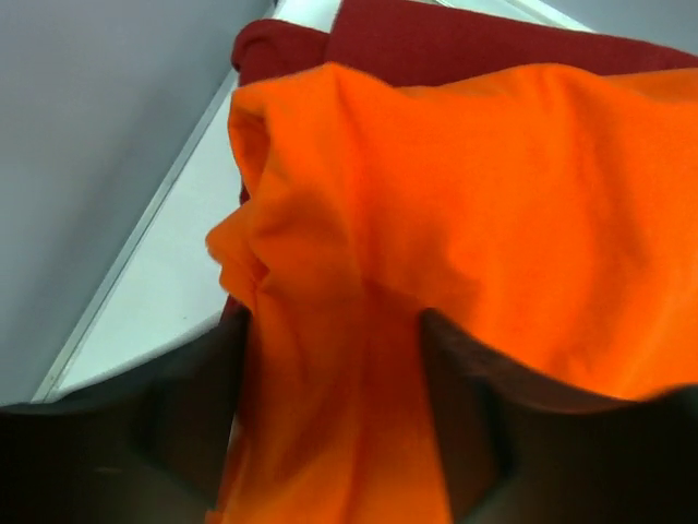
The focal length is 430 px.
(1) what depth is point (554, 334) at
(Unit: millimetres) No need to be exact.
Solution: About 150 mm.
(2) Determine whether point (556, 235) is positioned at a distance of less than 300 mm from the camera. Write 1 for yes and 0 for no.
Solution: 1
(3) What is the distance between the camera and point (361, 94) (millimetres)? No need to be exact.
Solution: About 142 mm.
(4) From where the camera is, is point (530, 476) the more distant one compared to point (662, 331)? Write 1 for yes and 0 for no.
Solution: 0
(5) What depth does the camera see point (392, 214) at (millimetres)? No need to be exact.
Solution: About 145 mm.
